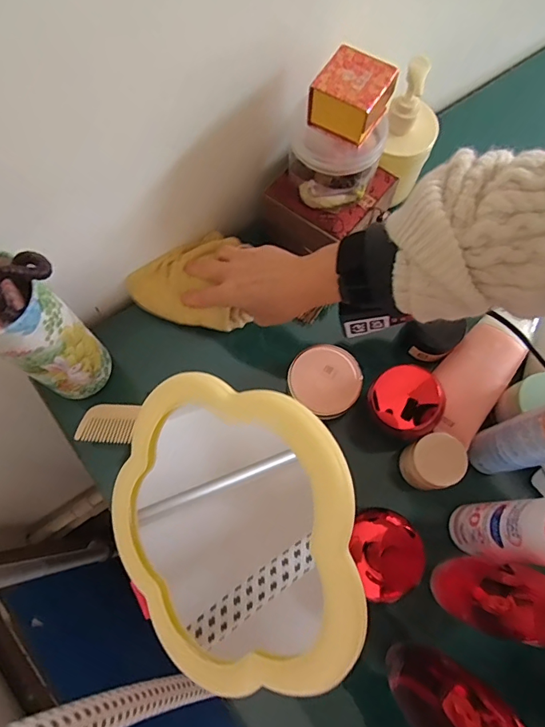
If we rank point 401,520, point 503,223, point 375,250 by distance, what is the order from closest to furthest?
point 503,223
point 375,250
point 401,520

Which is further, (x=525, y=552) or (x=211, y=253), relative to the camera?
(x=211, y=253)

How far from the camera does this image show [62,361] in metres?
0.382

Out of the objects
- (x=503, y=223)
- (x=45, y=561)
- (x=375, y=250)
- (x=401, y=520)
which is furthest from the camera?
(x=45, y=561)

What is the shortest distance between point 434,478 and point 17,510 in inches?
32.62

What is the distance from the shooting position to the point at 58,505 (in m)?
0.971

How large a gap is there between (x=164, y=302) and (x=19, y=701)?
22.45 inches

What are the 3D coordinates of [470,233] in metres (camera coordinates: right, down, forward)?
(0.125, -0.081, 0.290)

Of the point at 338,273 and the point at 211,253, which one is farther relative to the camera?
the point at 211,253

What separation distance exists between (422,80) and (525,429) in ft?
1.025

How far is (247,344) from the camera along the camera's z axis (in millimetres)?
565

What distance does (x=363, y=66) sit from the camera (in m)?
0.374

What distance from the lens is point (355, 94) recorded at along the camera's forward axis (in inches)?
14.32

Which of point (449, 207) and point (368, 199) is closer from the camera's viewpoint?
point (449, 207)

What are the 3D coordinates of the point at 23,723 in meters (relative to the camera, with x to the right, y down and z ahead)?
(-0.111, 0.160, 0.183)

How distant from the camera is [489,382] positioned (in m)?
0.453

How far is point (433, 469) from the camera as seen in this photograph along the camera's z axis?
1.288 ft

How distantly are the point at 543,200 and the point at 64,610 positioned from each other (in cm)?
85.4

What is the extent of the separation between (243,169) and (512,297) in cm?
31.3

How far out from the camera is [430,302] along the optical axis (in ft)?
1.067

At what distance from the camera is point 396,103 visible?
1.456ft

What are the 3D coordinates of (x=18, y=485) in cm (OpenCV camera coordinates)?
(-49.6, 24.0, 83.9)

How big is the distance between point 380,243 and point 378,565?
0.317 metres
